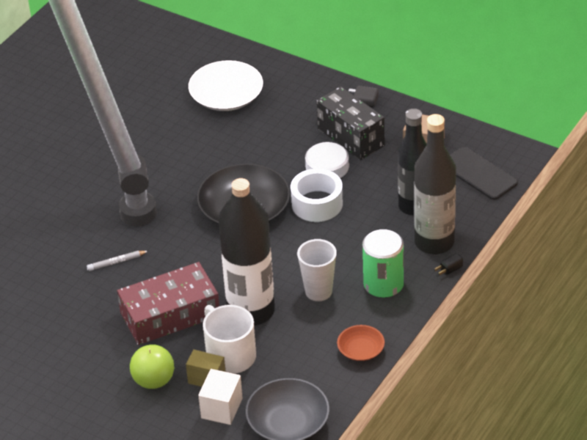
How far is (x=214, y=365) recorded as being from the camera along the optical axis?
3.319 metres

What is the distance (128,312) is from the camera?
3419 millimetres

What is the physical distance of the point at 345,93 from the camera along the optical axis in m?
3.801

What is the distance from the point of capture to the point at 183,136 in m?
3.845

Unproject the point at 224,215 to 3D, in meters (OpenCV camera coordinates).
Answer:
(-0.120, -0.008, 3.304)

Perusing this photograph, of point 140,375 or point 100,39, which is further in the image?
point 100,39

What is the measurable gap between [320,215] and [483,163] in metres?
0.353

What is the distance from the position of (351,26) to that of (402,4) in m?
0.172

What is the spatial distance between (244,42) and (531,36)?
1.386m

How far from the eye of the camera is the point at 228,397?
10.673 ft

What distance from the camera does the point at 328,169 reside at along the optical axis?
145.83 inches

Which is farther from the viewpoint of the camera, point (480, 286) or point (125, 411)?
point (125, 411)

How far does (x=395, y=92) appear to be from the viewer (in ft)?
12.847

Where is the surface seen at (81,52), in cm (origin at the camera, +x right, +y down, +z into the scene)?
(-37.6, -29.8, 336.6)

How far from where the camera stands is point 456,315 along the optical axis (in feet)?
9.138

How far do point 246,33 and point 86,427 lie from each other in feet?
7.146

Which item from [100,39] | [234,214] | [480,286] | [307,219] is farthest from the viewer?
[100,39]
